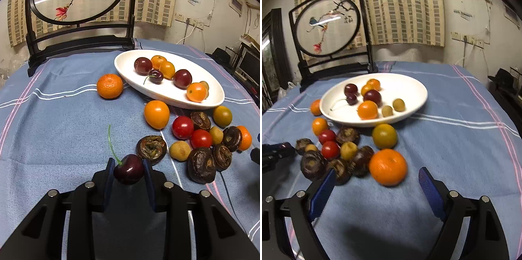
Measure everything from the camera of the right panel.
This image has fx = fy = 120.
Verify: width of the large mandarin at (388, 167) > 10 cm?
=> no
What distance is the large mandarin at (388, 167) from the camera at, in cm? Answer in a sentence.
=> From the look of it, the large mandarin at (388, 167) is 13.2 cm from the camera.
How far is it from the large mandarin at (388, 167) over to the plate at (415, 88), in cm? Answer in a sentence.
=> Taking depth into account, the large mandarin at (388, 167) and the plate at (415, 88) are 24.0 cm apart.
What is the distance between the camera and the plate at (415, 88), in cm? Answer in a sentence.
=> In this image, the depth of the plate at (415, 88) is roughly 29.2 cm.
